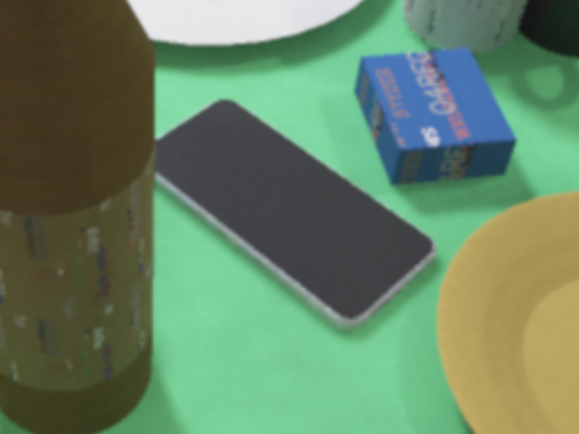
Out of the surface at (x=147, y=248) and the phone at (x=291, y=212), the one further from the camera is the phone at (x=291, y=212).
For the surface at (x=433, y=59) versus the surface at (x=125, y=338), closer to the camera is the surface at (x=125, y=338).
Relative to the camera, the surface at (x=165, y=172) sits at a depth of 55.0 centimetres.
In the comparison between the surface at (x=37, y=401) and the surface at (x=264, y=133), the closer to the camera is the surface at (x=37, y=401).
